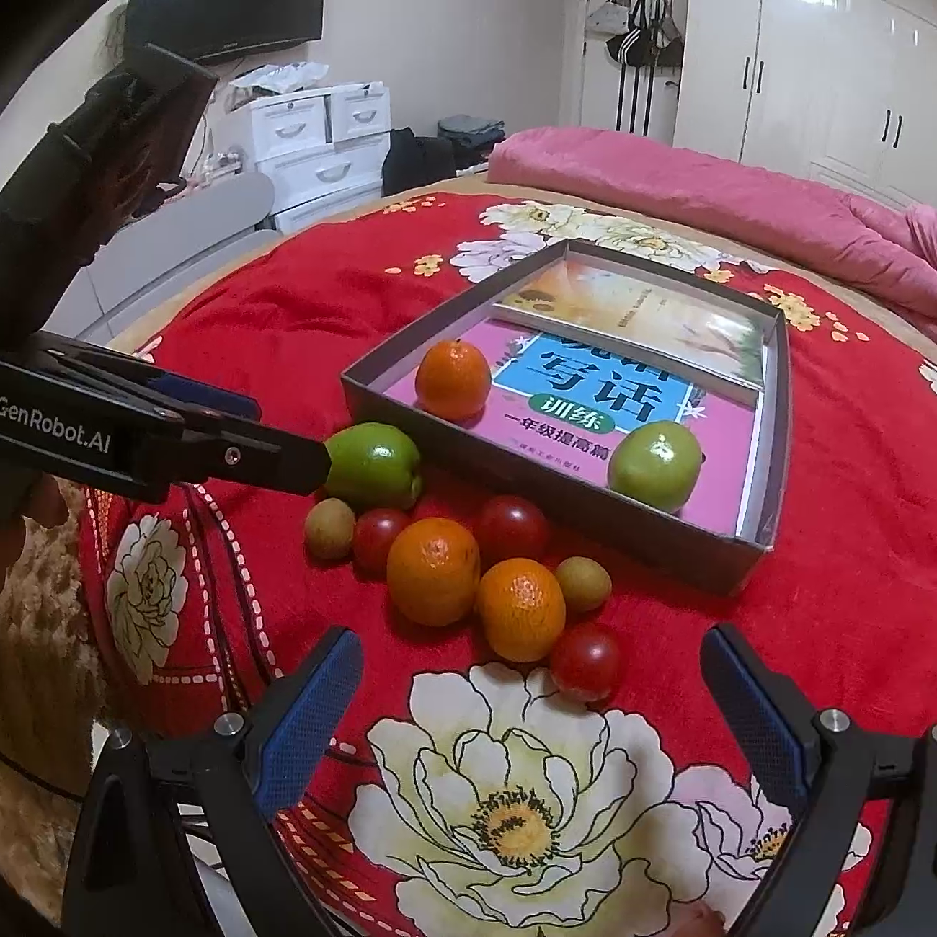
**How wide is the green fruit at (654, 466) from the gripper's point of view (inches)? Return JSON.**
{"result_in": 1.5}

**what depth is the pink duvet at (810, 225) at
I need it in inches. Return JSON.**
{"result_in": 20.5}

**In this image, which is closer: the green fruit at (654, 466) or the red tomato at (585, 655)? Return JSON.**
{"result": "red tomato"}

